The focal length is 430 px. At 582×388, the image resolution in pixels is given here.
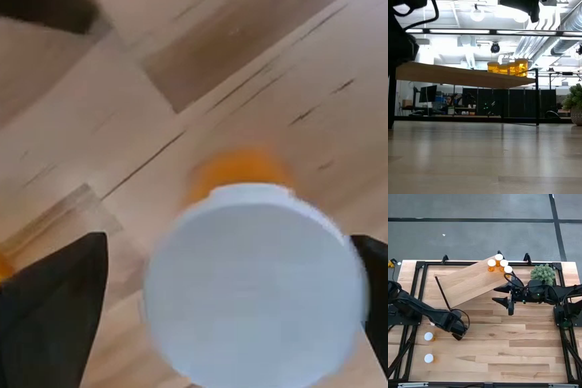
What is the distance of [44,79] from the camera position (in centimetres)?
14.8

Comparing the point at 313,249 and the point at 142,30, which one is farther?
the point at 142,30

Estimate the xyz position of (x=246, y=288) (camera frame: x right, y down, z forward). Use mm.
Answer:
(11, 20, 91)

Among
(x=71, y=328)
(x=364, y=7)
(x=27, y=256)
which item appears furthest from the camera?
(x=27, y=256)

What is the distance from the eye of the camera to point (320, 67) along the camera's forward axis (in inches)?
5.53

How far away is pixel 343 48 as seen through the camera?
0.453ft

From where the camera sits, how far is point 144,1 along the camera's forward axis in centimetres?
13.8

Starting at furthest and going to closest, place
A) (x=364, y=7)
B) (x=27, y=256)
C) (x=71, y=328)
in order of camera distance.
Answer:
(x=27, y=256), (x=364, y=7), (x=71, y=328)

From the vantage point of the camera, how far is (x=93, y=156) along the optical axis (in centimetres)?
15.6

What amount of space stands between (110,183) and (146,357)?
0.075 meters

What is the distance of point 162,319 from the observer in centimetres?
9.5

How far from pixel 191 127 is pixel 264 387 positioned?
0.086m

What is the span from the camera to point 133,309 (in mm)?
174

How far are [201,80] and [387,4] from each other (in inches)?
2.49

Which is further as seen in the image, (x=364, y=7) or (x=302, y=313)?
(x=364, y=7)

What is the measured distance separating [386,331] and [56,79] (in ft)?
0.409

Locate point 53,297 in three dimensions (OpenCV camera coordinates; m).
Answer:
(-0.023, 0.017, 0.073)

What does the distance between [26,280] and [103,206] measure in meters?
0.086

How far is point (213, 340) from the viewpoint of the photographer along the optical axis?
95 millimetres

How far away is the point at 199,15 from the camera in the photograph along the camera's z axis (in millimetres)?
138

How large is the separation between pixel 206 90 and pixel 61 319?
0.307ft

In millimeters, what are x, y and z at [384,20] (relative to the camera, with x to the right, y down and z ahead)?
(60, -55, 135)

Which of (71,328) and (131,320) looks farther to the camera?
(131,320)
